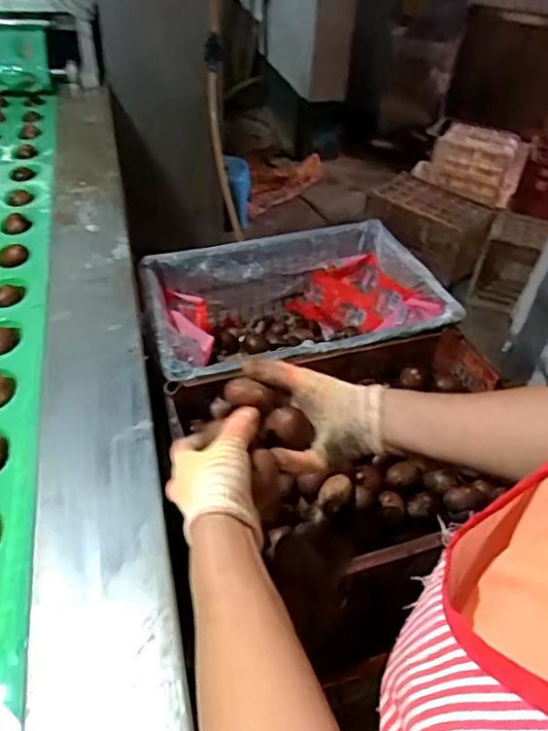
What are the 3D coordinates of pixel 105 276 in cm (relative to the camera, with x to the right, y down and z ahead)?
(-23.7, -12.5, 80.1)

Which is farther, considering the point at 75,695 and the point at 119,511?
the point at 119,511

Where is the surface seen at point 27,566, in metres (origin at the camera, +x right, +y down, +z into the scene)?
(-0.224, 0.183, 0.520)

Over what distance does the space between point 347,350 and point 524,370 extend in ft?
3.35

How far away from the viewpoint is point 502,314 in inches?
88.02

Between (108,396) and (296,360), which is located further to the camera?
(296,360)

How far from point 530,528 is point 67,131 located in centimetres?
118.3

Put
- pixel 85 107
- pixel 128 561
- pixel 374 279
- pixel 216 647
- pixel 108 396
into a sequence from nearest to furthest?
pixel 216 647
pixel 128 561
pixel 108 396
pixel 374 279
pixel 85 107

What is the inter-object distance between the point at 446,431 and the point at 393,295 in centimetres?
50.7

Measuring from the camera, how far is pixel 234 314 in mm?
1063

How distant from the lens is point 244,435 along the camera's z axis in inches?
18.06

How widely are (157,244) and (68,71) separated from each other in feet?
3.13

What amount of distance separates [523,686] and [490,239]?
7.351 feet

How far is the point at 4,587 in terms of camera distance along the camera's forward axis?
50.4 cm

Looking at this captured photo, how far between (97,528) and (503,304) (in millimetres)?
2129

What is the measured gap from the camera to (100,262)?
2.696 feet

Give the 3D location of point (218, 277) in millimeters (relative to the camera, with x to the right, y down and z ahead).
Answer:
(-96, -151, 978)

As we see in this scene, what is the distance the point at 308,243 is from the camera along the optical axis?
1.01m

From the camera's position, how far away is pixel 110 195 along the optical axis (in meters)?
1.00

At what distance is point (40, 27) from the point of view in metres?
1.29

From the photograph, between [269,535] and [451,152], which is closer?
[269,535]

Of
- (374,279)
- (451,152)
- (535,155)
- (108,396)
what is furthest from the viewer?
(451,152)

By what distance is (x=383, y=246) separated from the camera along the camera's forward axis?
973 mm
